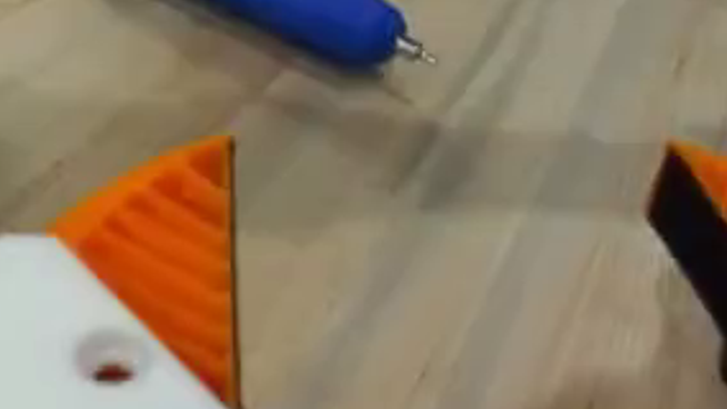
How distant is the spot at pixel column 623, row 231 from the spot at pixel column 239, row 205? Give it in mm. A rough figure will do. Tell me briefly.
Looks like 194 mm.

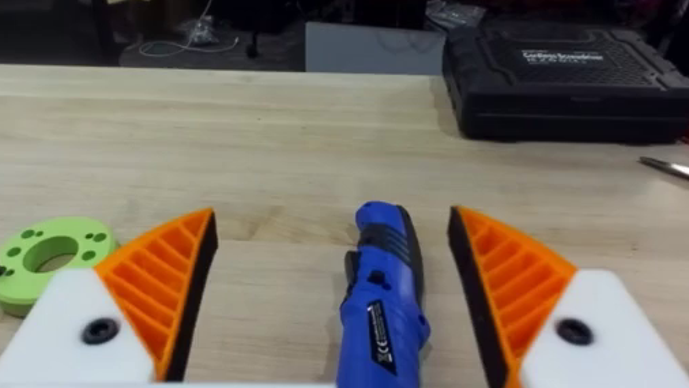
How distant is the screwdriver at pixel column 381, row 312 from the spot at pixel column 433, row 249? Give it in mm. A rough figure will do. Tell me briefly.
Looks like 114 mm.

